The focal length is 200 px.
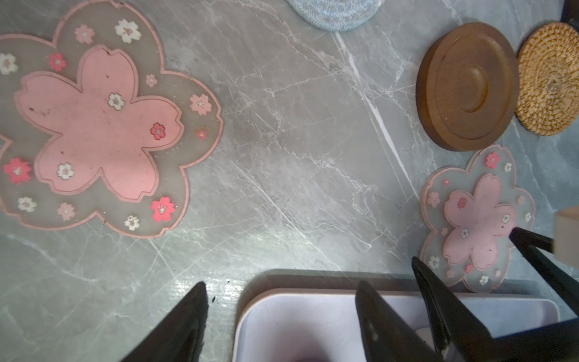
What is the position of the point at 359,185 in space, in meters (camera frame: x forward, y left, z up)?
(0.187, -0.071, -0.007)

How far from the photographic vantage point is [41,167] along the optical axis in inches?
5.44

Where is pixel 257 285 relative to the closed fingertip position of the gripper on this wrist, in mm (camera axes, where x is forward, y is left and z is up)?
(84, 21, -38)

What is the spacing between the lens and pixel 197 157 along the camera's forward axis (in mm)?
158

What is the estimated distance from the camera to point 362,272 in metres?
0.198

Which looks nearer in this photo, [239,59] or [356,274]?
[239,59]

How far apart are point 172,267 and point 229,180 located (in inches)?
3.13

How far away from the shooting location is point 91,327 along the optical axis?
15.6 centimetres

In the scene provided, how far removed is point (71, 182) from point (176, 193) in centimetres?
6.8

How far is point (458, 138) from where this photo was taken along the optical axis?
193 millimetres

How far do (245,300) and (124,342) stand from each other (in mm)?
98

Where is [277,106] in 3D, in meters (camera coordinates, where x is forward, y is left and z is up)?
(0.166, 0.004, 0.055)

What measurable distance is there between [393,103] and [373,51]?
0.046 metres

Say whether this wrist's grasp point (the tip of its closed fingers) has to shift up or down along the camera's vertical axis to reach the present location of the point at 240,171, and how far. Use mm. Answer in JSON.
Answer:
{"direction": "up", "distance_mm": 55}

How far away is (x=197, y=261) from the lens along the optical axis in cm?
16.6

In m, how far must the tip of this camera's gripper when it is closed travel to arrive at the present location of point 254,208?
0.084

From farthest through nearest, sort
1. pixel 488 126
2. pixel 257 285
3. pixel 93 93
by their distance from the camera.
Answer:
1. pixel 488 126
2. pixel 257 285
3. pixel 93 93

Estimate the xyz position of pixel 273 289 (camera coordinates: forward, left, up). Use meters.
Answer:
(0.172, 0.008, -0.088)

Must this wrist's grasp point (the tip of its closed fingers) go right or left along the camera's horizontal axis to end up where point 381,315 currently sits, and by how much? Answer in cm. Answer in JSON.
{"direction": "right", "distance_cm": 3.6}

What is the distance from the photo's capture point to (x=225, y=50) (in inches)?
6.10

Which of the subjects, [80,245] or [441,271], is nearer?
[80,245]

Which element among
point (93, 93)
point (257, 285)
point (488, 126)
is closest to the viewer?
point (93, 93)

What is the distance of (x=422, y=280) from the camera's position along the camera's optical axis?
0.591 ft

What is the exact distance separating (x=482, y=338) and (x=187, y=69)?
255mm

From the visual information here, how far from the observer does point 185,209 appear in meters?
0.159

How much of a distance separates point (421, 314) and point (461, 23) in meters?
0.275

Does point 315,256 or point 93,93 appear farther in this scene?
point 315,256
